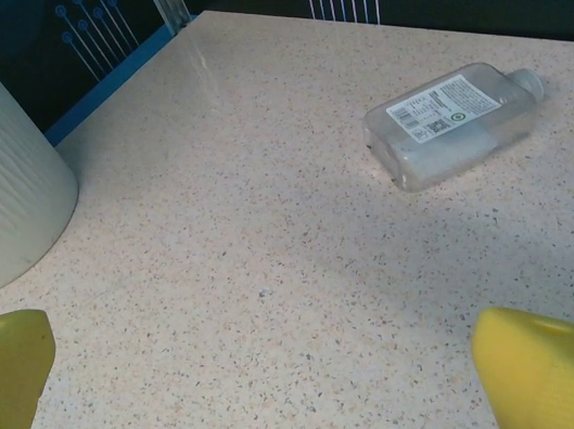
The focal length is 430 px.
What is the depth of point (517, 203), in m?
0.370
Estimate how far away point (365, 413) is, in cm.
30.3
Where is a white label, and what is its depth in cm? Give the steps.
Pixel: (451, 103)
Edges: (402, 127), (479, 90)
Size in the image = sqrt((479 - 402)^2 + (127 - 90)^2) = 85 px
Physical size ≈ 8.1 cm
Depth = focal length * physical size / size in the image = 430 * 8.1 / 85 = 41.0 cm
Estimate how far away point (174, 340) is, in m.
0.387
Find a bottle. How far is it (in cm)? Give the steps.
Pixel: (446, 125)
Edges: (379, 159), (541, 80)
Size in the image = sqrt((541 - 379)^2 + (159 - 80)^2) = 180 px
Physical size ≈ 16.7 cm
Depth = focal length * physical size / size in the image = 430 * 16.7 / 180 = 39.9 cm
